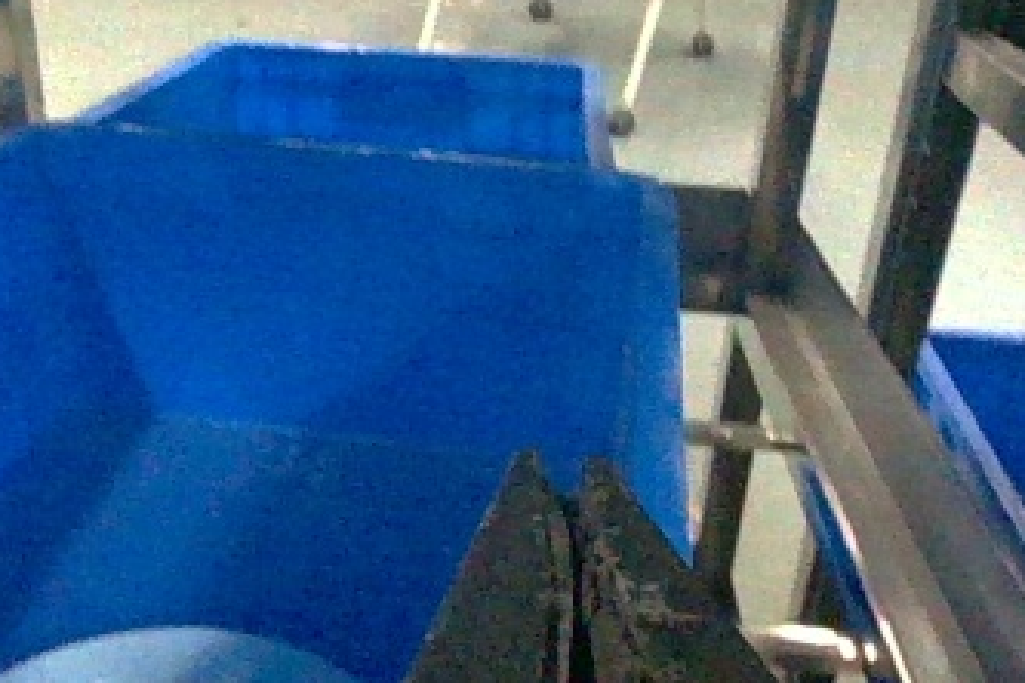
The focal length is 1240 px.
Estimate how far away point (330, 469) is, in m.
0.640
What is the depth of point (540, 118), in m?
1.073
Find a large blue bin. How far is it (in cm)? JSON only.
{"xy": [130, 376], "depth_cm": 67.2}
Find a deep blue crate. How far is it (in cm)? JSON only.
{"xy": [309, 93], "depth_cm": 107.7}
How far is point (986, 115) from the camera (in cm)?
85.6
